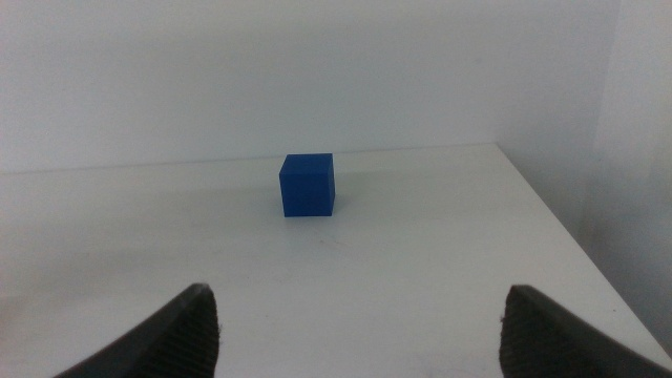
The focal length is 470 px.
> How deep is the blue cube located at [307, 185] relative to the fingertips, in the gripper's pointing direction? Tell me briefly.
About 34.7 cm.
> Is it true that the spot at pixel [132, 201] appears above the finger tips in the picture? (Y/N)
Y.
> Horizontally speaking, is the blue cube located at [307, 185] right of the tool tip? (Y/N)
N.
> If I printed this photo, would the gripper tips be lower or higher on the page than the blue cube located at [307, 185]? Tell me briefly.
The gripper tips are lower in the photo.
